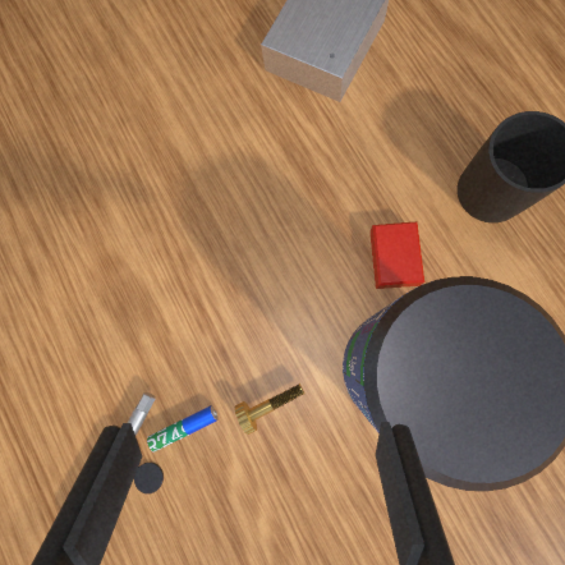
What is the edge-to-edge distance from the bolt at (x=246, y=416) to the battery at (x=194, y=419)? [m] 0.014
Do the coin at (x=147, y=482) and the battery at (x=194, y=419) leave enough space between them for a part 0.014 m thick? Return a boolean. False
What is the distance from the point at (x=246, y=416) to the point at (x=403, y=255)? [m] 0.137
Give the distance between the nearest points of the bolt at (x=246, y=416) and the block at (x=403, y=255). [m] 0.078
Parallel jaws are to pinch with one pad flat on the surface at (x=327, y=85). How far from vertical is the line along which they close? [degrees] 90
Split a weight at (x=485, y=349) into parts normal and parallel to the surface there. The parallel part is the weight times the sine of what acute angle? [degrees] 0
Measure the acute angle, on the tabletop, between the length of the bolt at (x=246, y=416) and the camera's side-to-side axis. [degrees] 27
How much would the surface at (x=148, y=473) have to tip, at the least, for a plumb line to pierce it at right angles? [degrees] 0
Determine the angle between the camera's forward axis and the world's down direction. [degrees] 12
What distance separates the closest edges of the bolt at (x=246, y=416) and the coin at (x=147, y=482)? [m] 0.061
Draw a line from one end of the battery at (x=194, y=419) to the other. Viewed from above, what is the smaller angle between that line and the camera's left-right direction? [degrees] 26
